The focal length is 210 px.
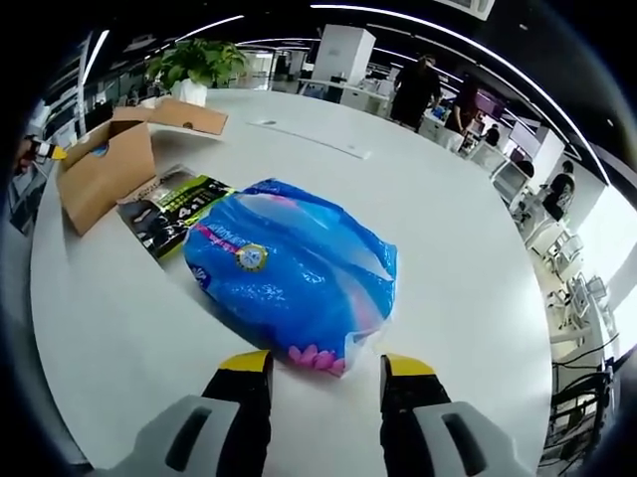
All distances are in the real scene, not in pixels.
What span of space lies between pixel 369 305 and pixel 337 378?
0.058m

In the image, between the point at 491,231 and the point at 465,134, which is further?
the point at 465,134

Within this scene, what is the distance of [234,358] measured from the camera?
0.090 meters

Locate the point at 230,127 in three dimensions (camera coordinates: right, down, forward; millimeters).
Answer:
(-217, -291, 373)

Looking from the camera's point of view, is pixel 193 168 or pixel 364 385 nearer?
pixel 364 385

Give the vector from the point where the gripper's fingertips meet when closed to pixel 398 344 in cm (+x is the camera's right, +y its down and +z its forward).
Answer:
(4.4, 1.3, 1.9)

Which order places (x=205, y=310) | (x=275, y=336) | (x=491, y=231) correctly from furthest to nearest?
(x=491, y=231)
(x=205, y=310)
(x=275, y=336)

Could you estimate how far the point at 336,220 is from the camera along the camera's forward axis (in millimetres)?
125

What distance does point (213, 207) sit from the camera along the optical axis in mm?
126

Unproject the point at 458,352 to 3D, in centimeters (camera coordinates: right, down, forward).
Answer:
(11.8, 8.6, 14.8)

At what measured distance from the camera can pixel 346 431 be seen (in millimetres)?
99

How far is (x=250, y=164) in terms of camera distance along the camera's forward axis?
271mm

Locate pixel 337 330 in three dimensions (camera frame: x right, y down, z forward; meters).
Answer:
(0.006, 0.039, 0.105)

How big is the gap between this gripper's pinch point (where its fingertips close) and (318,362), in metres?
0.028

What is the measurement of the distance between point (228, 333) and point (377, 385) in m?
0.109

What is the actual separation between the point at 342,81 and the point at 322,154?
17.644ft

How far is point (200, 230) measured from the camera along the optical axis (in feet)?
0.384

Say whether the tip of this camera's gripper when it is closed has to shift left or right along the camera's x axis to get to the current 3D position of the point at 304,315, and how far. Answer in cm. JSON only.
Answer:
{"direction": "left", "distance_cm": 2.3}

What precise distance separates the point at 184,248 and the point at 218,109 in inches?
25.75

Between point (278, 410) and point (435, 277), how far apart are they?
0.623 ft

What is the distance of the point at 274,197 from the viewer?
127 millimetres

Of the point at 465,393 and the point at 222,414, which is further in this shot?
the point at 465,393

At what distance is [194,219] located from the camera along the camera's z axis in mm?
181

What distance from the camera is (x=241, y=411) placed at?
0.053 m

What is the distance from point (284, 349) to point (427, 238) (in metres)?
0.214

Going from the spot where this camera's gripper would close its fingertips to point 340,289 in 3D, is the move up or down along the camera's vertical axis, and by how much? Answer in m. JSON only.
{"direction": "up", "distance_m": 0.038}

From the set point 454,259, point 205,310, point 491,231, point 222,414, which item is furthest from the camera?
point 491,231
